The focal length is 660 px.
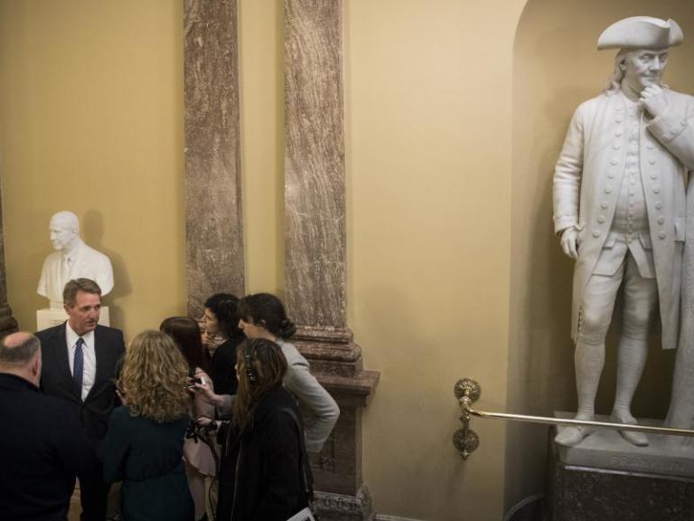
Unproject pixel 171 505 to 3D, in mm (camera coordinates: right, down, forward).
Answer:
(-690, 960, 2547)

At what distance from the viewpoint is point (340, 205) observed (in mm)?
4000

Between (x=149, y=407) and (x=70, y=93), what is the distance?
10.2ft

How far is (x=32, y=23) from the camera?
15.3ft

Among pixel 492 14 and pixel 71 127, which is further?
pixel 71 127

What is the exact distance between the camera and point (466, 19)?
3.83m

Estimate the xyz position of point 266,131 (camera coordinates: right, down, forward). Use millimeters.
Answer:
(-519, -825, 4180)

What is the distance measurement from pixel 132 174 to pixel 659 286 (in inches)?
134

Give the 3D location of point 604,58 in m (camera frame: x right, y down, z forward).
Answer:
(1.61, -1.26, 4.18)

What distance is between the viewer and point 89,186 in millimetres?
4681

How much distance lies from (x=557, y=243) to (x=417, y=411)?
4.56 ft

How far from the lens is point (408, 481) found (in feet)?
13.7

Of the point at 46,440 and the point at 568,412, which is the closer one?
the point at 46,440

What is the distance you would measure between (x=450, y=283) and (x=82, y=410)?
2.20 metres

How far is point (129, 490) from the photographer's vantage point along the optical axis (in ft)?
8.33

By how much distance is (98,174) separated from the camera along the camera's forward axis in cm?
465

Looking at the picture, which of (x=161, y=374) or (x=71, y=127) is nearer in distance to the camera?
(x=161, y=374)

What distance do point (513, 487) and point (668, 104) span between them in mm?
2506

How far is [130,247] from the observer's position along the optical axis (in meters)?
4.64

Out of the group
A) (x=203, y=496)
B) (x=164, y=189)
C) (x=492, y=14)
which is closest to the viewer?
(x=203, y=496)

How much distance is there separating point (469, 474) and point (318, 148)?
2208mm

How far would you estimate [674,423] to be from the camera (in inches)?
138

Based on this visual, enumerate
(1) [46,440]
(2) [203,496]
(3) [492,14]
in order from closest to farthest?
(1) [46,440] → (2) [203,496] → (3) [492,14]
